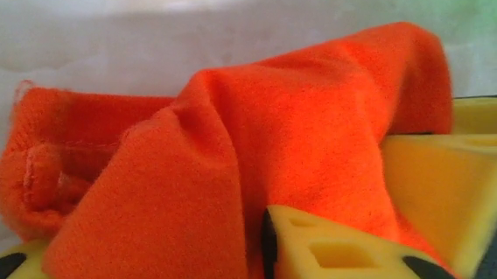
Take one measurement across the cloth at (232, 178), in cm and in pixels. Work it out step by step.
Physical size ~ 9.9 cm
Edge pixels: (4, 219), (380, 152)
Size in pixels = sqrt((380 - 4)**2 + (219 - 152)**2) = 382 px
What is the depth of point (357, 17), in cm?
18.4
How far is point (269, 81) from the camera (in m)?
0.092
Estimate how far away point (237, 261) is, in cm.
6.4
